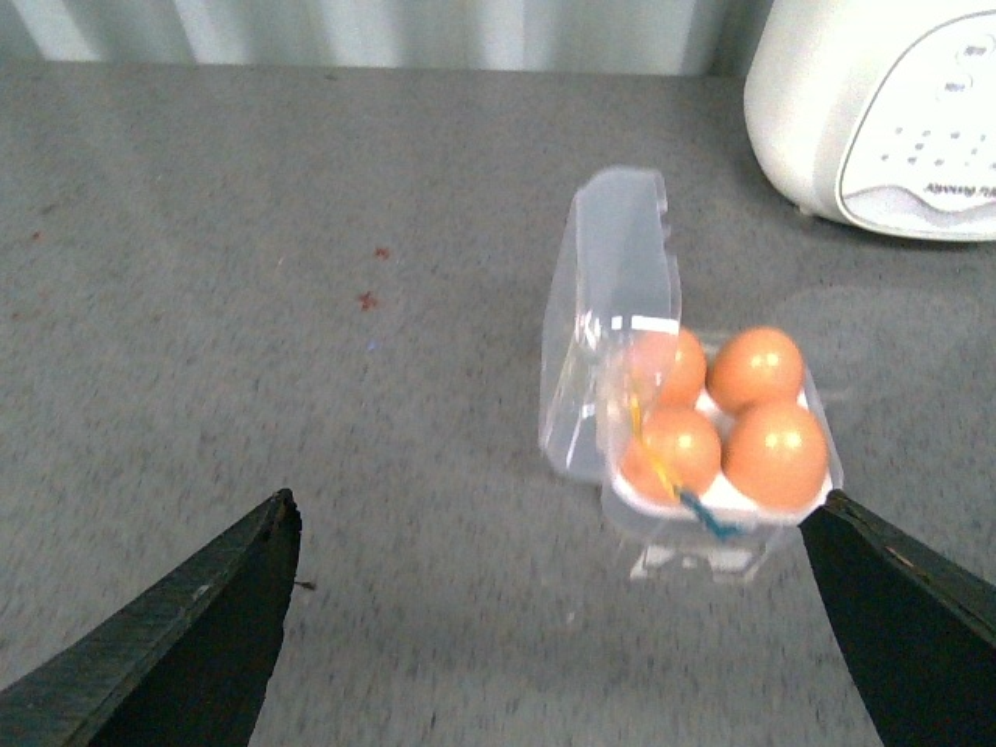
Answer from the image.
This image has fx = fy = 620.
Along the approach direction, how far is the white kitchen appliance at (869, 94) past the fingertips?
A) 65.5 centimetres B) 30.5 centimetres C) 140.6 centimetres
B)
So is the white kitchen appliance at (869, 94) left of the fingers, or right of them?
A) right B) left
A)
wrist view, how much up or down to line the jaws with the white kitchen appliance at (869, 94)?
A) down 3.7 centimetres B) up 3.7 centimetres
B)
